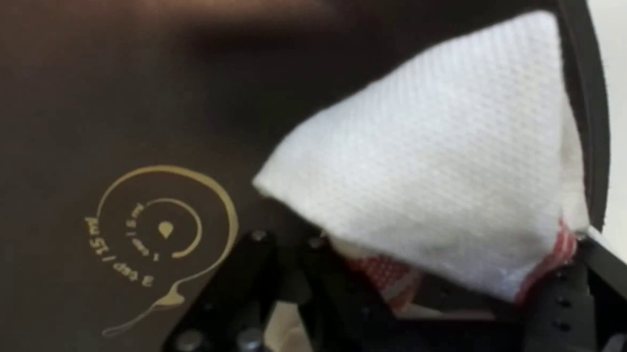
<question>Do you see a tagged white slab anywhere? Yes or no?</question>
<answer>no</answer>
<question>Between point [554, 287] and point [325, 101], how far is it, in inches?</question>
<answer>4.1 inches or so.</answer>
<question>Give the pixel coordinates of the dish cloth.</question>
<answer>[430, 149]</answer>
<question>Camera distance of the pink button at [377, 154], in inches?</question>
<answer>I don't see the pink button anywhere in the frame.</answer>
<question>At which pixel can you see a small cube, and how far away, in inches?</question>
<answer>I can't answer that: there isn't a small cube in the photo.</answer>
